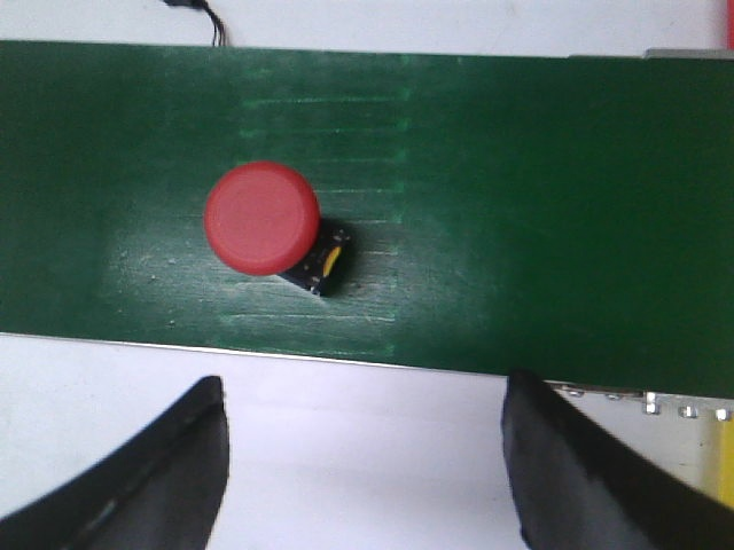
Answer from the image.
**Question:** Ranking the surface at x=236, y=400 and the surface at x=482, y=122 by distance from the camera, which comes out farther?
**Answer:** the surface at x=236, y=400

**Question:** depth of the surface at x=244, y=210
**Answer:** approx. 18.5 centimetres

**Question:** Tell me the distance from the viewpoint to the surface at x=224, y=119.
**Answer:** approx. 26.7 centimetres

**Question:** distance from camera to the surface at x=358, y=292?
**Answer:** approx. 25.0 centimetres

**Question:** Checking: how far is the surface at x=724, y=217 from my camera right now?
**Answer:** approx. 24.2 centimetres

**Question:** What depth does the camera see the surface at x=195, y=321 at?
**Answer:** approx. 25.4 centimetres

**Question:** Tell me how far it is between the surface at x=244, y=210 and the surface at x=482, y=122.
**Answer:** approx. 12.6 centimetres

